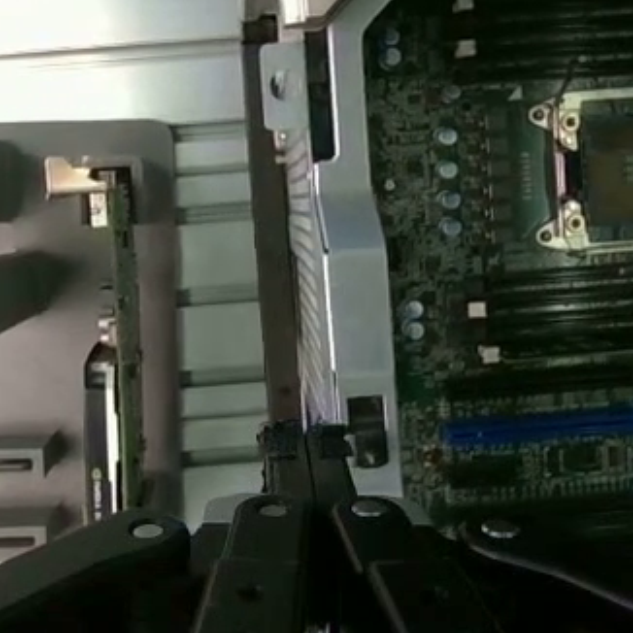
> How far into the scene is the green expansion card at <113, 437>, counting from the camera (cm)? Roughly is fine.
29 cm
